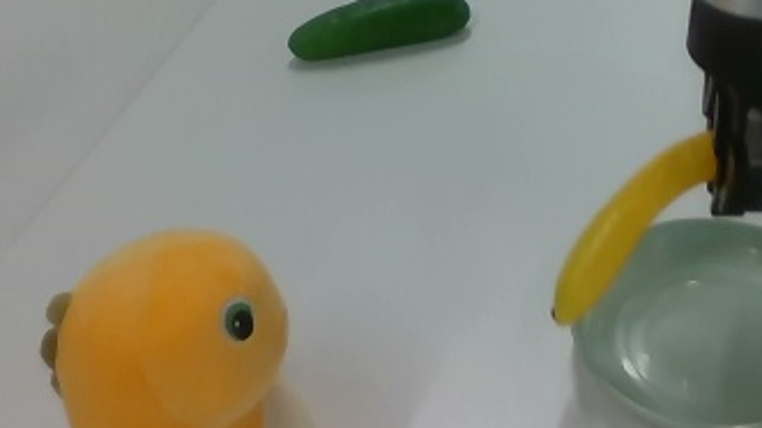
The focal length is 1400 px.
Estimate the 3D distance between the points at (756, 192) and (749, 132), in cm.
5.0
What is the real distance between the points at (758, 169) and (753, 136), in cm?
1.9
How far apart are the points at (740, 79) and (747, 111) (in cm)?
2.5
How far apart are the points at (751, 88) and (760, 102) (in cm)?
1.2
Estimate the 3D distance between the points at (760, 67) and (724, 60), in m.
0.02
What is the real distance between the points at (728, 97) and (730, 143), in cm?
3.6
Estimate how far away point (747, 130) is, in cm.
81.6
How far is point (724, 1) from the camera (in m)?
0.77
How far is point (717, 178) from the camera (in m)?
0.87
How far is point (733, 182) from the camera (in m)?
0.83
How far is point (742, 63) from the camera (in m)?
0.80
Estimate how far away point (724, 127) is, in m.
0.85
